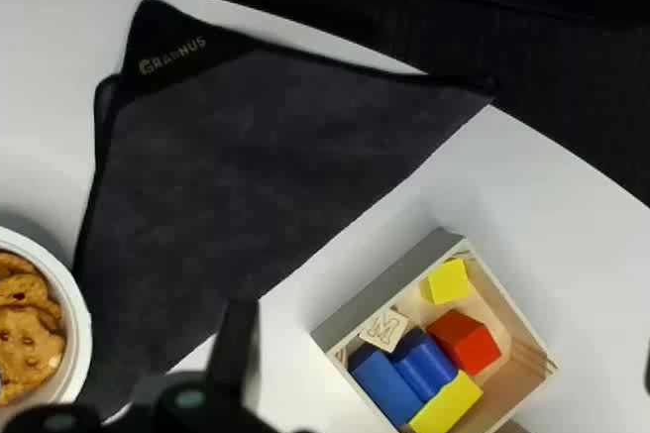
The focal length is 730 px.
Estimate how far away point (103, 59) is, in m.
0.516
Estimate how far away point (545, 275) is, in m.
0.605
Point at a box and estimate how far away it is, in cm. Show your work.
Location: (509, 378)
Opposite edges: (377, 276), (501, 426)
Size in pixels = sqrt((501 - 377)**2 + (426 - 276)**2) = 195 px
Real size ~ 14.6 cm
Depth = focal length * real size / size in pixels = 730 * 14.6 / 195 = 54.7 cm
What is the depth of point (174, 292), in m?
0.539
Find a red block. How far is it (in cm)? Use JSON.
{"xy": [461, 334], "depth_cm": 54.0}
